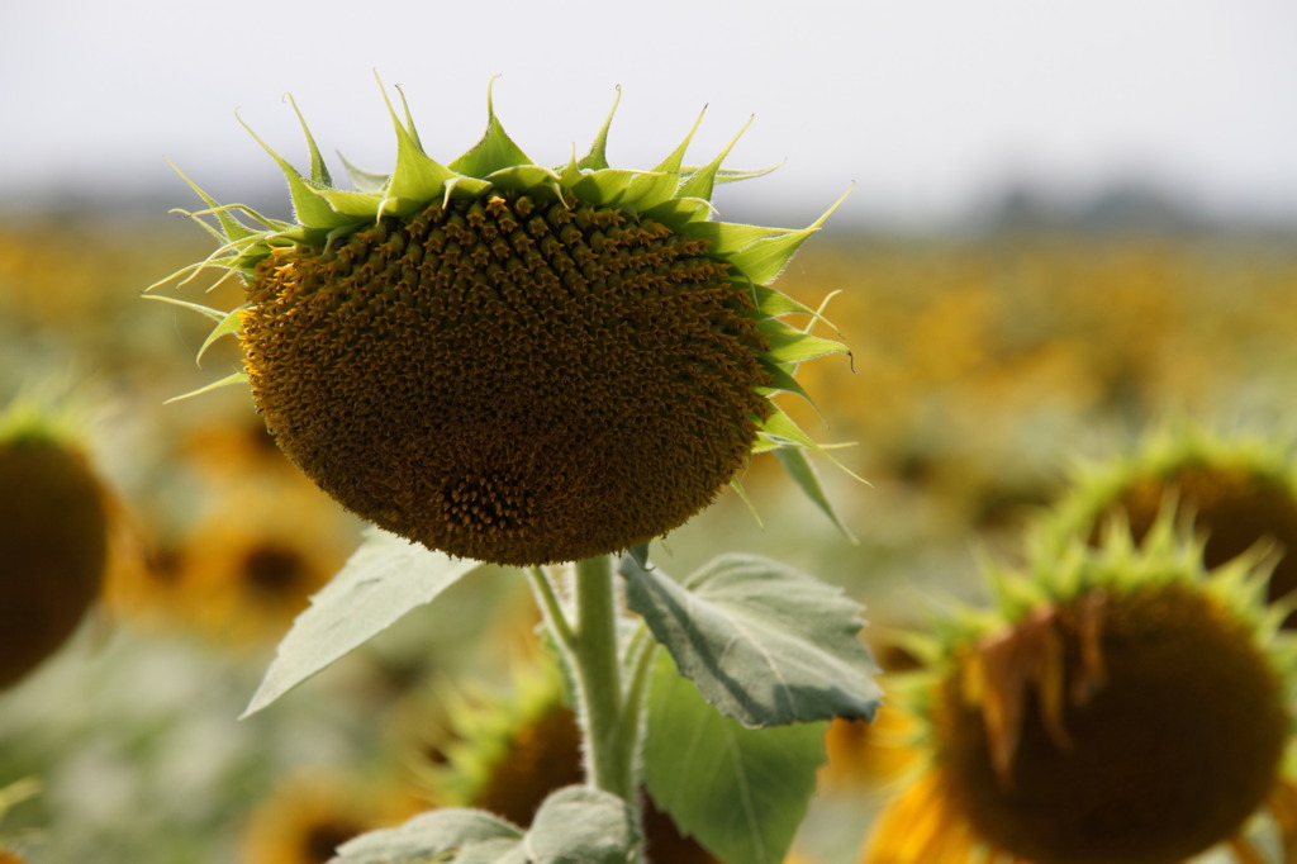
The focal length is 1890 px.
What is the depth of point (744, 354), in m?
0.616
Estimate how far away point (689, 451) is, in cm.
61.4
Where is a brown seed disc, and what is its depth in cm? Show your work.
Location: (509, 374)
Edge pixels: (246, 350), (763, 397)
Span in pixels = √((763 - 246)² + (397 - 350)²) = 519 px
Physical span ≈ 16.6 cm
Distance = focal length × physical span / span in pixels = 1890 × 16.6 / 519 = 60.5 cm
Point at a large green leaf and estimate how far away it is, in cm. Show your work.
Location: (759, 640)
Edge pixels: (622, 570), (878, 692)
Span in pixels = √((878 - 622)² + (692 - 570)²) = 284 px
Physical span ≈ 10.0 cm
Distance = focal length × physical span / span in pixels = 1890 × 10.0 / 284 = 66.5 cm
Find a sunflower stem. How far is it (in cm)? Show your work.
Location: (602, 683)
Edge pixels: (589, 558), (614, 794)
Span in pixels = √((614 - 589)² + (794 - 558)²) = 237 px
Physical span ≈ 8.9 cm
Distance = focal length × physical span / span in pixels = 1890 × 8.9 / 237 = 71.0 cm
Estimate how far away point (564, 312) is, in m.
0.594
